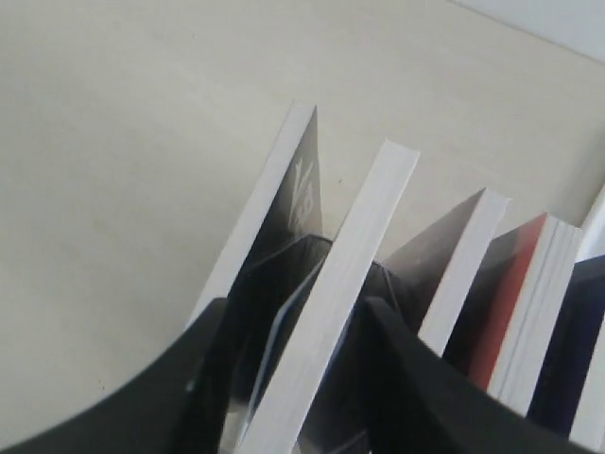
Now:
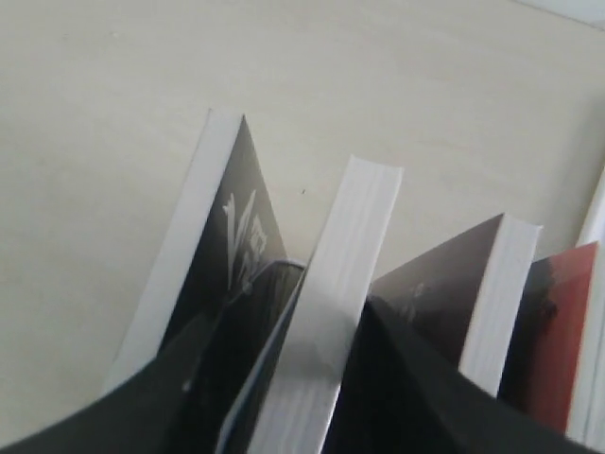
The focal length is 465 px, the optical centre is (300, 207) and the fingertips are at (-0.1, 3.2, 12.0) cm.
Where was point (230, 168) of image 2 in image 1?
[303, 141]
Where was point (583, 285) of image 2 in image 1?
[531, 247]
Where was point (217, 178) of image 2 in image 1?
[295, 145]
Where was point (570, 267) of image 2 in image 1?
[527, 233]
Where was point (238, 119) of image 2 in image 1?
[312, 108]
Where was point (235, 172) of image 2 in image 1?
[305, 144]
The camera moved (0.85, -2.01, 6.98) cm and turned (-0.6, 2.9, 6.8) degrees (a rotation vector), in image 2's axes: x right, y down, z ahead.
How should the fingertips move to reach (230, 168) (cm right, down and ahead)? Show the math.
Match in image 1: (303, 141)
Lens distortion: small
Corrected for the turn = (303, 141) rotated by (0.6, -2.9, -6.8) degrees = (271, 137)
Disparity in x = 271 − 230 = 41 px
Pixels from centre = 271 − 300 = -29 px
Depth = (focal length × move right − pixels from centre × move ahead) ÷ disparity = (465 × 0.85 − (-29) × 6.98) ÷ 41 = (395.25 − (-202.42)) ÷ 41 = 597.67 ÷ 41 = 14.6 cm
Right of the camera = (x − centre x) × depth ÷ focal length = (230 − 300) × 14.6 ÷ 465 = -2.2 cm
Down from the camera = (y − centre y) × depth ÷ focal length = (168 − 207) × 14.6 ÷ 465 = -1.2 cm
From the fingertips = (right, down, depth) − fingertips = (-2.2, -1.2, 14.6) − (-0.1, 3.2, 12.0) = (-2.1, -4.4, 2.6) cm
Is that point where the fingertips would close? no
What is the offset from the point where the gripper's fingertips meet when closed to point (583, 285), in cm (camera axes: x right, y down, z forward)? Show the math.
Match in image 1: (531, 247)
Lens distortion: small
Corrected for the turn = (531, 247) rotated by (0.6, -2.9, -6.8) degrees = (505, 216)
Disparity in x = 505 − 583 = -78 px
Pixels from centre = 505 − 300 = 205 px
Depth = (focal length × move right − pixels from centre × move ahead) ÷ disparity = (465 × 0.85 − 205 × 6.98) ÷ (-78) = (395.25 − 1430.9) ÷ (-78) = -1035.65 ÷ (-78) = 13.3 cm
Right of the camera = (x − centre x) × depth ÷ focal length = (583 − 300) × 13.3 ÷ 465 = 8.1 cm
Down from the camera = (y − centre y) × depth ÷ focal length = (285 − 207) × 13.3 ÷ 465 = 2.2 cm
From the fingertips = (right, down, depth) − fingertips = (8.1, 2.2, 13.3) − (-0.1, 3.2, 12.0) = (8.2, -1.0, 1.3) cm
Is that point where the fingertips would close? no
